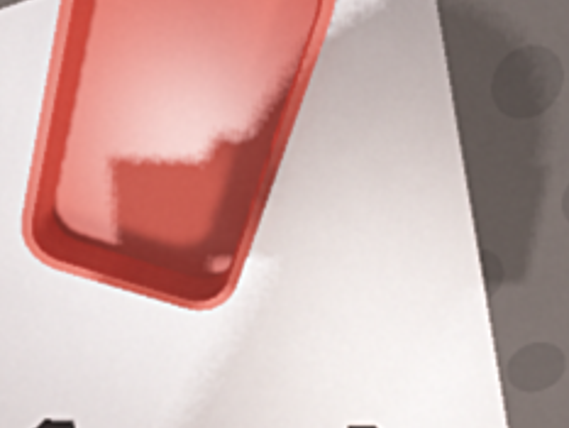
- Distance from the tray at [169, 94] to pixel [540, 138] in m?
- Roughly 0.13 m.
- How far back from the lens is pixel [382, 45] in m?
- Somewhere near 0.20 m.
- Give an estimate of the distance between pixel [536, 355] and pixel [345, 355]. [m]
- That's roughly 0.08 m.
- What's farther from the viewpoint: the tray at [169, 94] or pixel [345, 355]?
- Pixel [345, 355] is deeper.
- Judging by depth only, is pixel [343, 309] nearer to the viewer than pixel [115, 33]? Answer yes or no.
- No.
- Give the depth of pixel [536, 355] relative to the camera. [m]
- Close to 0.23 m.
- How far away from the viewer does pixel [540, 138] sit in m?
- 0.21 m, roughly.
